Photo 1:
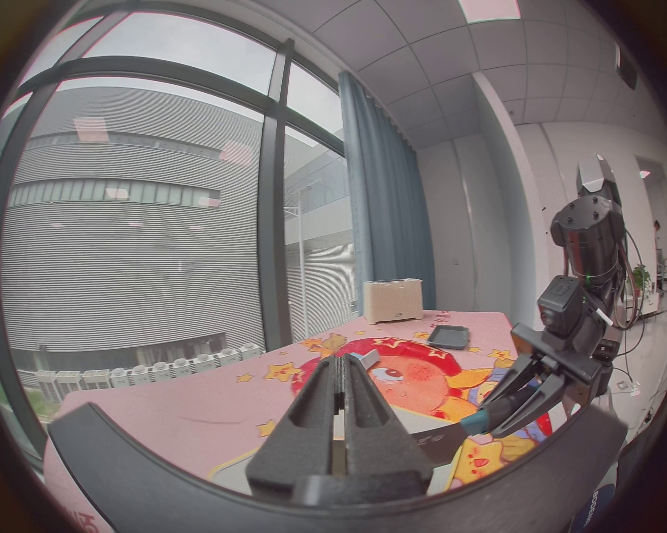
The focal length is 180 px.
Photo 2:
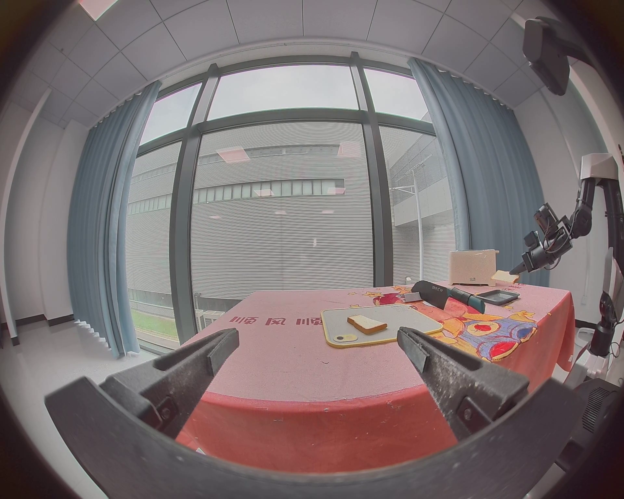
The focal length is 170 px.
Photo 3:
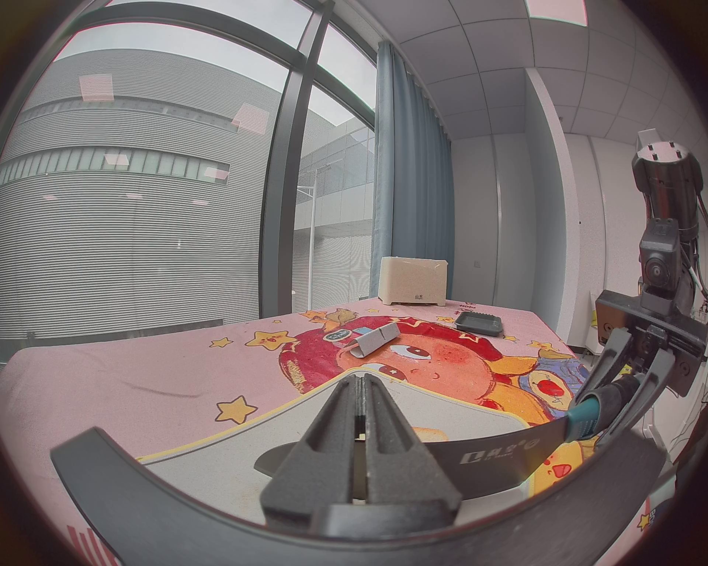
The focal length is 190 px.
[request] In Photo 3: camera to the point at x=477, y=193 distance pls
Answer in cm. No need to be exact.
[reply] 222cm
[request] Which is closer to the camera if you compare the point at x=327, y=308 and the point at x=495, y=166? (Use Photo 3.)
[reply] the point at x=327, y=308
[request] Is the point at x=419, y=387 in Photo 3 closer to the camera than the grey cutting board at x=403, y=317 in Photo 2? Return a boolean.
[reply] true
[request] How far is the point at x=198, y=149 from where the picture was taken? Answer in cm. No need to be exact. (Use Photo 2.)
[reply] 117cm
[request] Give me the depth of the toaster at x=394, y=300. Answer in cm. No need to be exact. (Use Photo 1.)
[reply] 68cm
